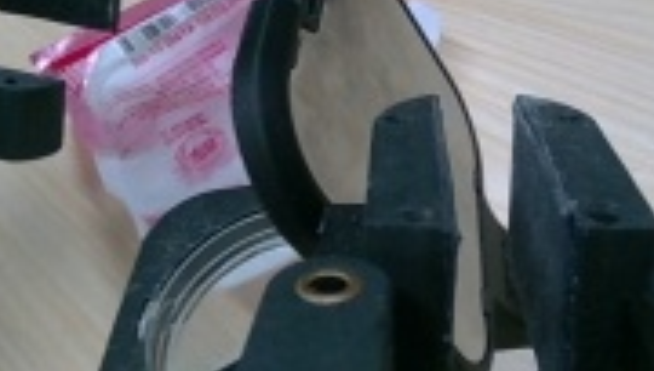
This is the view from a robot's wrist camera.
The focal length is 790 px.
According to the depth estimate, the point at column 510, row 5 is 36 cm from the camera.
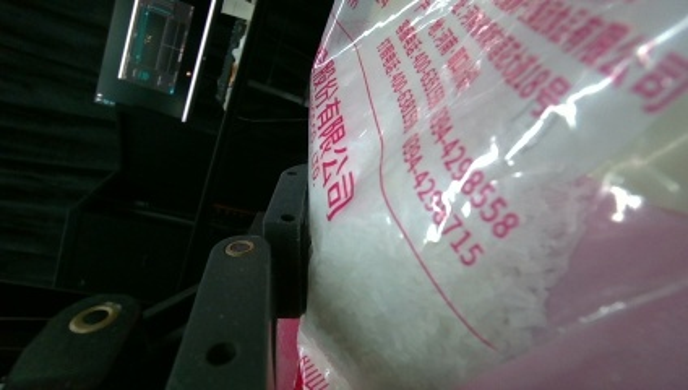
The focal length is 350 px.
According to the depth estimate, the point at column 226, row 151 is 119 cm from the camera.
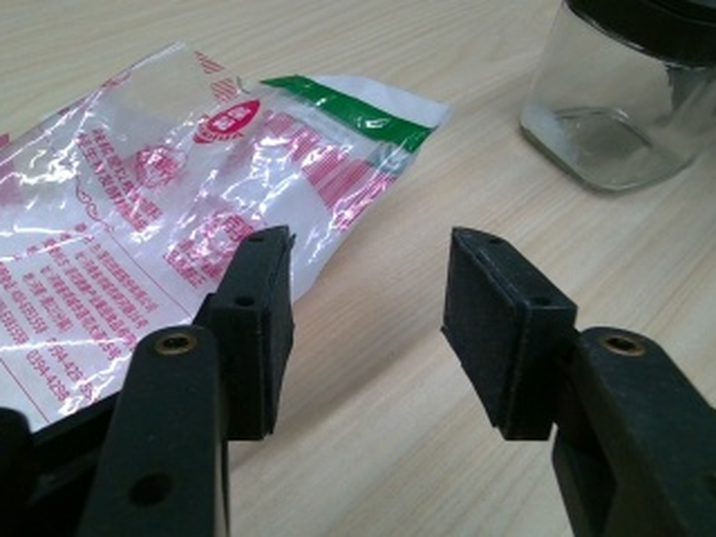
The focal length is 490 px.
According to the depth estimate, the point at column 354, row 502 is 14 cm from the camera.
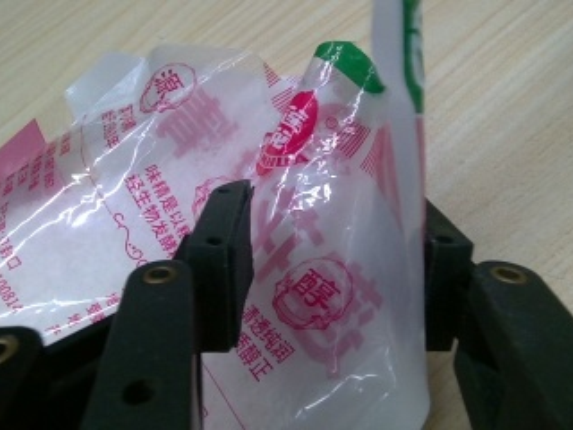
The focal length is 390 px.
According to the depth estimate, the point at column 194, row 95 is 11 cm from the camera.
